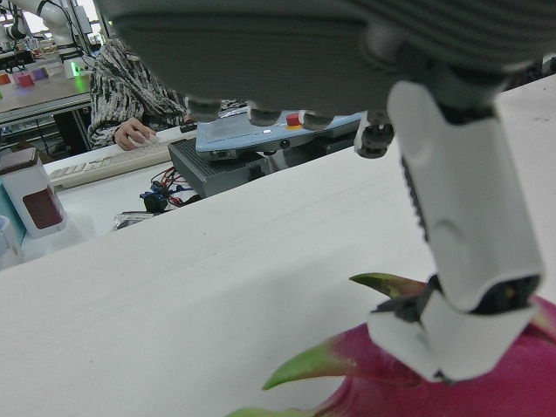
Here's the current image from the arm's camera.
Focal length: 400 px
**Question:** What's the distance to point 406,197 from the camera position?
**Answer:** Around 463 mm.

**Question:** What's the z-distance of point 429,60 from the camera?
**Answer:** Around 72 mm.

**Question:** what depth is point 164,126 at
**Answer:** Around 1378 mm.

